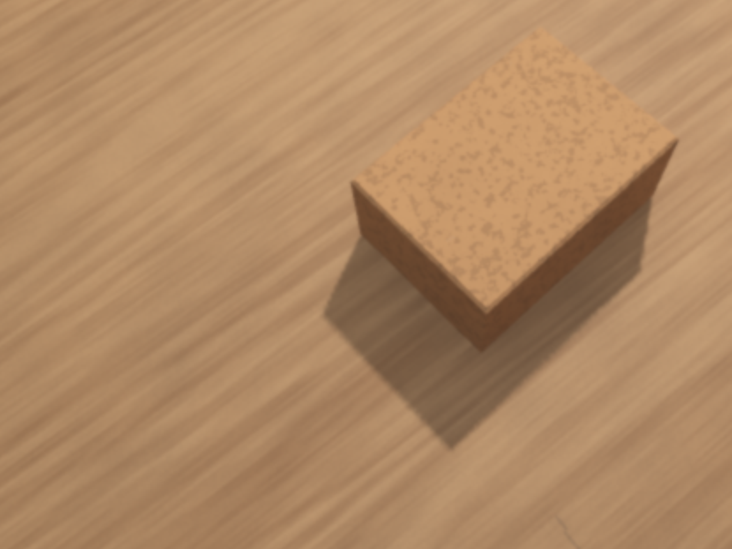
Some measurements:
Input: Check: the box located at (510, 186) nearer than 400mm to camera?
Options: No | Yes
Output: Yes
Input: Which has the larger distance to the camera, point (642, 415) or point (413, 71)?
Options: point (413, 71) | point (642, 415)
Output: point (413, 71)
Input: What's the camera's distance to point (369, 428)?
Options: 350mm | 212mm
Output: 212mm
